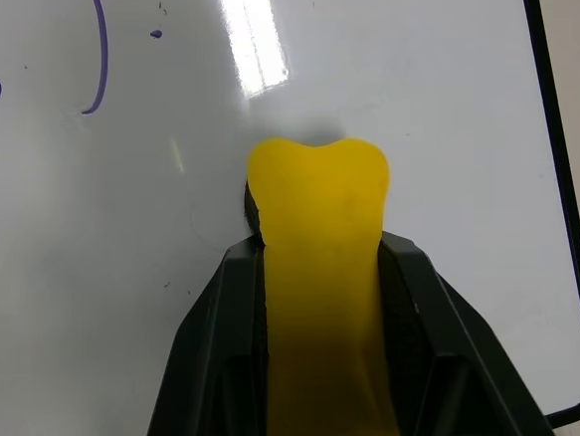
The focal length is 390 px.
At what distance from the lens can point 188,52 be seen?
0.338 feet

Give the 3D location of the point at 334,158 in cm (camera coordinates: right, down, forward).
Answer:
(1.0, -1.3, 8.9)

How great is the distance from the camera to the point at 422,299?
0.227 feet

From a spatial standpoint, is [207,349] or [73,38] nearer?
[207,349]

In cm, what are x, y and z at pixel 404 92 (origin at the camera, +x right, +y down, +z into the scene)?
(3.2, -3.5, 10.9)

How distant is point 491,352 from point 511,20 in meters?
0.09

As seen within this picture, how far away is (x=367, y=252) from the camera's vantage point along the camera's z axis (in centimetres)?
8.5

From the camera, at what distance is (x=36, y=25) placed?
9.8cm

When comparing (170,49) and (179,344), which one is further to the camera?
(170,49)

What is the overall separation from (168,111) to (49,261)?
0.05 m

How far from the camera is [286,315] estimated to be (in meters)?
0.08

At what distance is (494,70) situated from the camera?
10.8 centimetres

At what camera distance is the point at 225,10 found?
0.10 m

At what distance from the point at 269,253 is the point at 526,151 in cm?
8.1

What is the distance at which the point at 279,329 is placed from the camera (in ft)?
0.26

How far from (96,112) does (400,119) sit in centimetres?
8.3

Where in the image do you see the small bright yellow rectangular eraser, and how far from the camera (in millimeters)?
[320,273], 82 millimeters
